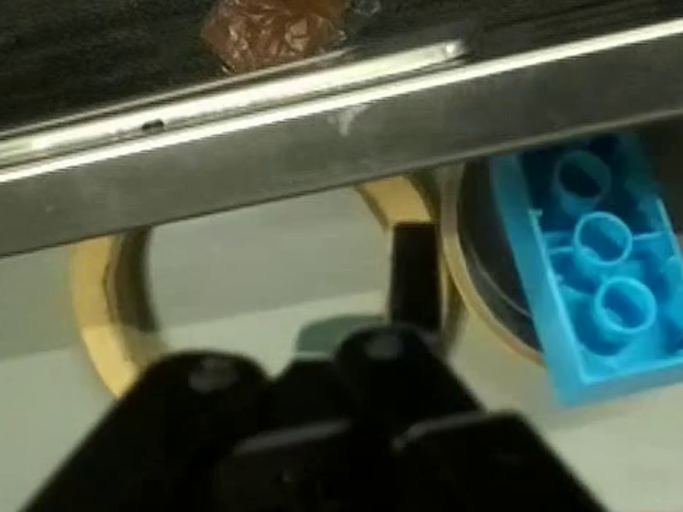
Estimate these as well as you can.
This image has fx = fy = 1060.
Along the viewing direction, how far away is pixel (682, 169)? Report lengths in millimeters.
305 mm.
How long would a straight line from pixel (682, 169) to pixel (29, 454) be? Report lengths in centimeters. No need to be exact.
24 cm.
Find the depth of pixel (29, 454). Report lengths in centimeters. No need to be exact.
38 cm.
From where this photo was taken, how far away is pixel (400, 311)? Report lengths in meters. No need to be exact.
0.14 m.
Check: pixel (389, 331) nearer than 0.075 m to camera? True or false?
False.
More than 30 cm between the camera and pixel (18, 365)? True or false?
True.
